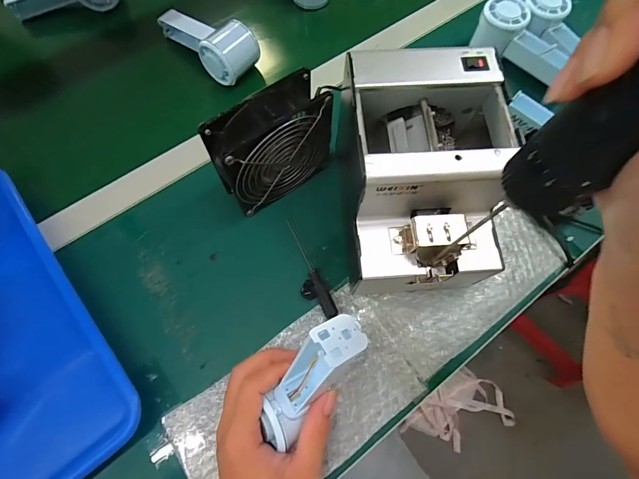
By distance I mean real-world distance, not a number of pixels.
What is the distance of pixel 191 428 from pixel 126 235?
0.676 feet

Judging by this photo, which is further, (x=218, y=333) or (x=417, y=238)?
(x=218, y=333)

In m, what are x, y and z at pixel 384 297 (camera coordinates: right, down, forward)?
(0.067, 0.061, 0.360)

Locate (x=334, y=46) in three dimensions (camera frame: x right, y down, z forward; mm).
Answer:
(28, -349, 627)

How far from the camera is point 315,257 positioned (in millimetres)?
372

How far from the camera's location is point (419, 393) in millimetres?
331

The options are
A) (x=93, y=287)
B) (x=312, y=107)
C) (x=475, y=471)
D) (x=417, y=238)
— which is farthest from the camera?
(x=475, y=471)

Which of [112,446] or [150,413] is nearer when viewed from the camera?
[112,446]

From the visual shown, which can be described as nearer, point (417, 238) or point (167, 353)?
point (417, 238)

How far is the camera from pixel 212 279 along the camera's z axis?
36.7 cm

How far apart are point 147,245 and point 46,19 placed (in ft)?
1.335

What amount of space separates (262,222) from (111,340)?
18.6cm

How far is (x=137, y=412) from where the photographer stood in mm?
299

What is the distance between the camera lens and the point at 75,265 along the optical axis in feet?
1.139

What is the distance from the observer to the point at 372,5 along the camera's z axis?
0.594m

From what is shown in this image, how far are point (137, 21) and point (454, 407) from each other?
1144 mm

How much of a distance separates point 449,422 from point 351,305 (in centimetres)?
82.0

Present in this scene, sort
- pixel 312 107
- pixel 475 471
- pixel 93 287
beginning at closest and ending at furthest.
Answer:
pixel 312 107 → pixel 93 287 → pixel 475 471

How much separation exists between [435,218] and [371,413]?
18.9 cm

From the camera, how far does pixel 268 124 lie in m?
0.295

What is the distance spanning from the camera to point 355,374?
13.12 inches

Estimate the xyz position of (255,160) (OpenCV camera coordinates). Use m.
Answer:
(-0.057, -0.071, 0.311)

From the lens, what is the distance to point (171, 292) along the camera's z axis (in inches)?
14.20
